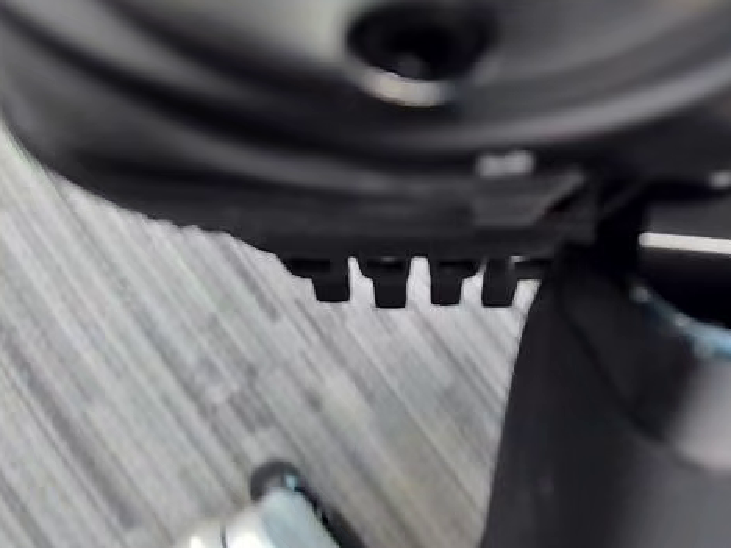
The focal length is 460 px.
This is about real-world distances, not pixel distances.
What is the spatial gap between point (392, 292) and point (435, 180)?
0.060 meters

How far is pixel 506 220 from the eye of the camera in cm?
4.8

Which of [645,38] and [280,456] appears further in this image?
[280,456]

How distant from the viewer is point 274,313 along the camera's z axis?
57.3 cm

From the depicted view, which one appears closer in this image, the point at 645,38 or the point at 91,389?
the point at 645,38

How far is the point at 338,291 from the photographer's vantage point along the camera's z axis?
10.2cm

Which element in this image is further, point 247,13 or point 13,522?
point 13,522

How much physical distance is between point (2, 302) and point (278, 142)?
619mm

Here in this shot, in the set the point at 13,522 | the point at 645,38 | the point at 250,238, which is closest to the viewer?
the point at 645,38

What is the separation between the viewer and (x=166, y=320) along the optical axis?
55.3 centimetres

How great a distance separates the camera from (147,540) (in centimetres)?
48.4

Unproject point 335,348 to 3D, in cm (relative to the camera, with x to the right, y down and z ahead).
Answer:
(-3.7, 9.5, 57.0)

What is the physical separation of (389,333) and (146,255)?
29.7 centimetres

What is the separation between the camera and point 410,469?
53.8 cm

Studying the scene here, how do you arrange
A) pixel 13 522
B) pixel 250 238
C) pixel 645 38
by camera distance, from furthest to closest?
pixel 13 522 > pixel 250 238 > pixel 645 38

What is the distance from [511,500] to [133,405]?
0.547 m

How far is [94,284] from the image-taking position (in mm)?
555

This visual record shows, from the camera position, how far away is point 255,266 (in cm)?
58.7

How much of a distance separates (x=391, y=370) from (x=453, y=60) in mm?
548

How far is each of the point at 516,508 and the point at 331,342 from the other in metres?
0.522

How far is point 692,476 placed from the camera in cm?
3.7

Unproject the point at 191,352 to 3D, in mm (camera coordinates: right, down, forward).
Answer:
(-196, 91, 547)

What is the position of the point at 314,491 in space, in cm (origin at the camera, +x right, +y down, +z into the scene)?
(-5.8, 24.9, 51.8)
